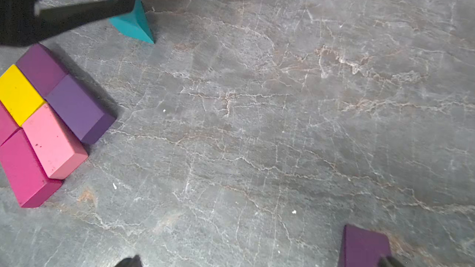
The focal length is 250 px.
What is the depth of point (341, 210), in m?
0.180
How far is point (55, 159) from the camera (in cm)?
20.9
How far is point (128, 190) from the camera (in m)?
0.207
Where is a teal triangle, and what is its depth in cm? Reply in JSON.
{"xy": [131, 23], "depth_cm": 22.5}
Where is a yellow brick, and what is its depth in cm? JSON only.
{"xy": [15, 92], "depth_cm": 23.5}
